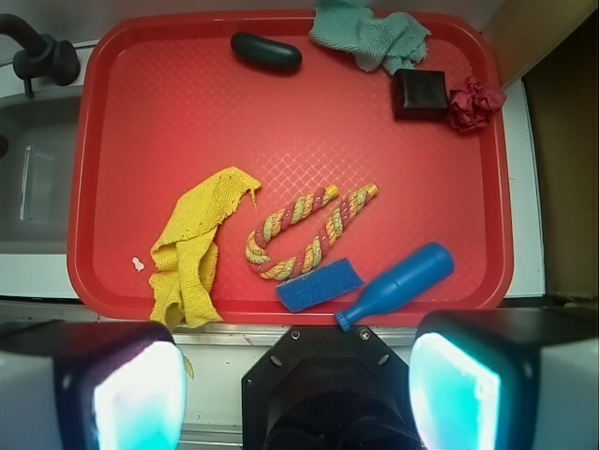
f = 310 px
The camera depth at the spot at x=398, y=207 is 0.305m.
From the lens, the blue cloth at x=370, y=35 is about 0.294m away.
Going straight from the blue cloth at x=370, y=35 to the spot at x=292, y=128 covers 0.119m.
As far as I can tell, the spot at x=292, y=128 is 0.315m from the camera.
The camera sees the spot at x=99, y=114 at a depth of 0.316m.
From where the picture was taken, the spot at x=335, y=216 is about 0.296m away.
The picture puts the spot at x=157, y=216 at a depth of 0.309m.
